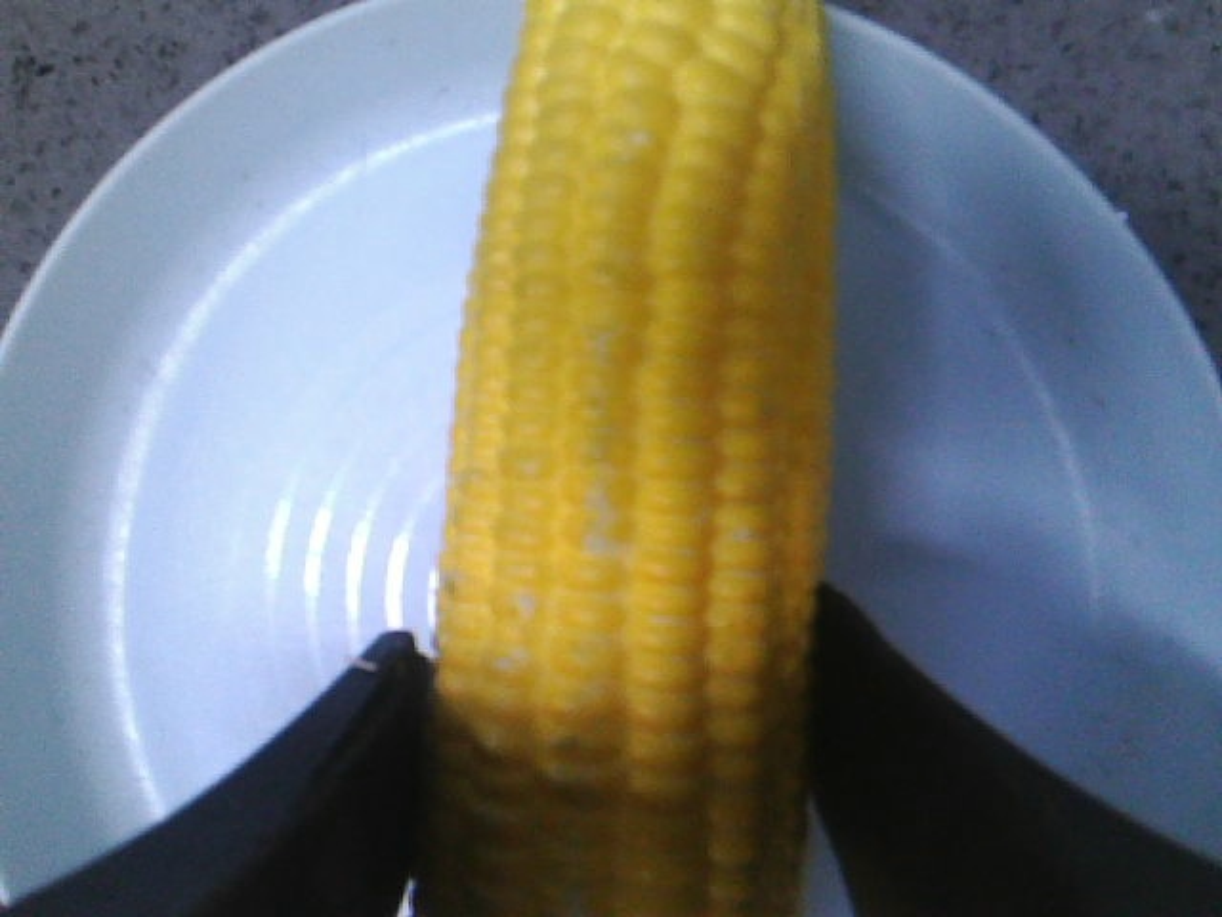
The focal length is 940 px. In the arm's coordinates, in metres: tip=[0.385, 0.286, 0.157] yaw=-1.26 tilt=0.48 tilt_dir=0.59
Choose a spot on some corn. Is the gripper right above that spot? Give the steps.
Corn: at (642, 444)
Going straight down, the gripper lands at: (629, 694)
Error right in the picture: about 0.005 m
Error up in the picture: about 0.029 m
Picture right, in the arm's axes = (cos(yaw), sin(yaw)) = (cos(-1.26), sin(-1.26)) = (0.306, -0.952)
Picture up, in the arm's axes = (-sin(yaw), cos(yaw)) = (0.952, 0.306)
Move = error right * picture right + error up * picture up = 0.005 * (0.306, -0.952) + 0.029 * (0.952, 0.306) = (0.029, 0.004) m
Goal = tip + move = (0.385, 0.286) + (0.029, 0.004) = (0.414, 0.290) m
Distance to move = sqrt(0.029^2 + 0.004^2) = 0.029 m
Lined up (within 0.02 m)? 0.029 >= 0.02, so no
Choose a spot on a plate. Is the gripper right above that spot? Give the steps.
Plate: at (226, 358)
Going straight down, the gripper lands at: (629, 694)
Error right in the picture: about -0.069 m
Error up in the picture: about 0.050 m
Picture right, in the arm's axes = (cos(yaw), sin(yaw)) = (cos(-1.26), sin(-1.26)) = (0.306, -0.952)
Picture up, in the arm's axes = (-sin(yaw), cos(yaw)) = (0.952, 0.306)
Move = error right * picture right + error up * picture up = -0.069 * (0.306, -0.952) + 0.050 * (0.952, 0.306) = (0.026, 0.081) m
Goal = tip + move = (0.385, 0.286) + (0.026, 0.081) = (0.411, 0.367) m
Distance to move = sqrt(0.026^2 + 0.081^2) = 0.085 m
Lined up (within 0.02 m)? 0.085 >= 0.02, so no
